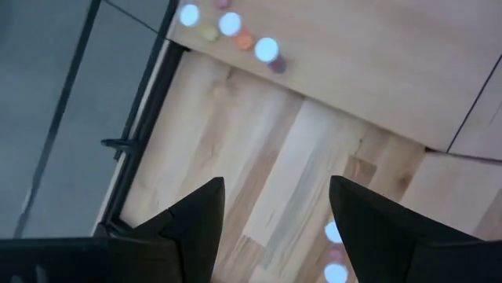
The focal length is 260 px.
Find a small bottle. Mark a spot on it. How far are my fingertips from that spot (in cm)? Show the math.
Where the fingertips would meet: pixel (277, 188), depth: about 11.0 cm
Small bottle: pixel (267, 53), depth: about 28.3 cm
Forward = object depth - fingertip depth = 28.3 - 11.0 = 17.3 cm
Right of the fingertips: about 0.6 cm
Down from the fingertips: about -11.9 cm
Total distance = sqrt(forward^2 + right^2 + down^2) = sqrt(17.3^2 + 0.6^2 + (-11.9)^2) = 21.0 cm
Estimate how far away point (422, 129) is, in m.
0.290
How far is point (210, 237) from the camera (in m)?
0.084
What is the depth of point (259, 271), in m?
0.394
